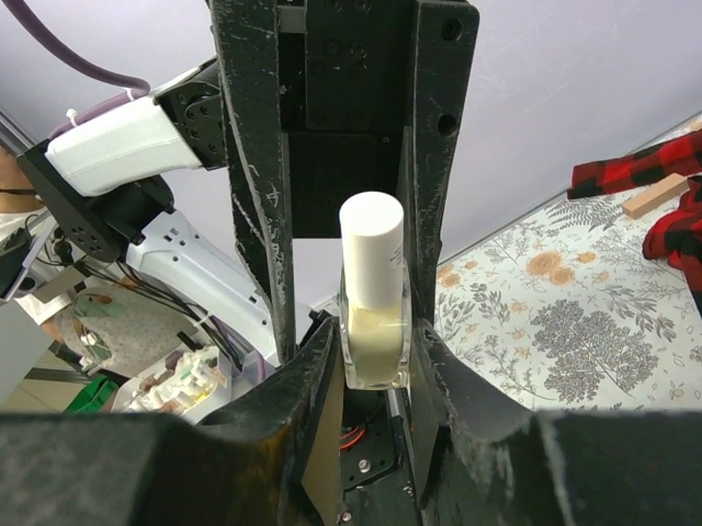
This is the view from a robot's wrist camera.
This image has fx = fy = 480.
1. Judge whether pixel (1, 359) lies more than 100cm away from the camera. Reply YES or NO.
YES
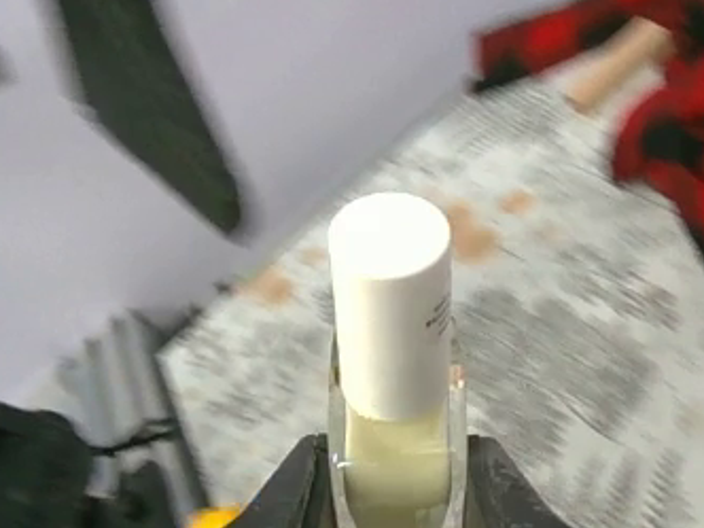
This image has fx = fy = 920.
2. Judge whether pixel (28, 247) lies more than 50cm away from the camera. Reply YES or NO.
YES
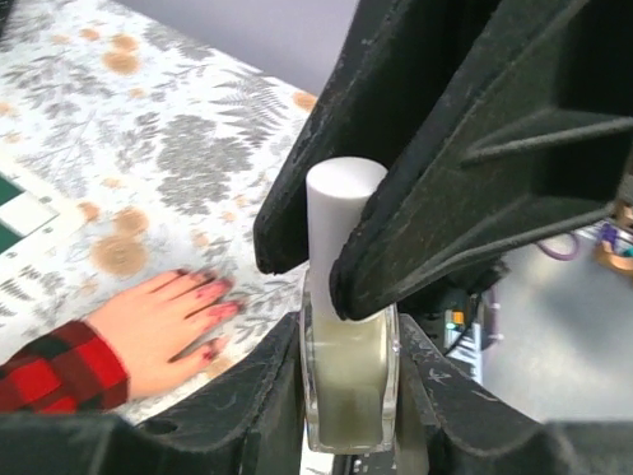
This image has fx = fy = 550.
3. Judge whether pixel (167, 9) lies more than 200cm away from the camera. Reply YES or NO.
NO
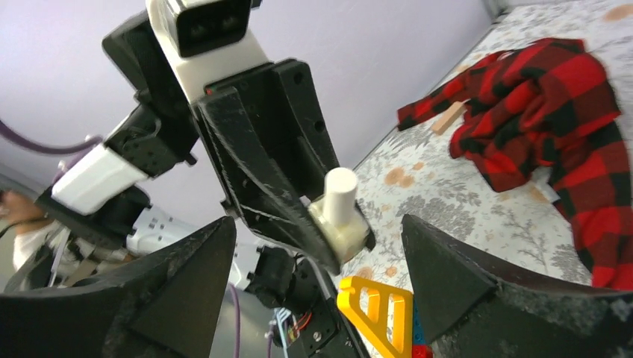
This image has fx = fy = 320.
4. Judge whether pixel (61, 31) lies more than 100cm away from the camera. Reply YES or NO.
NO
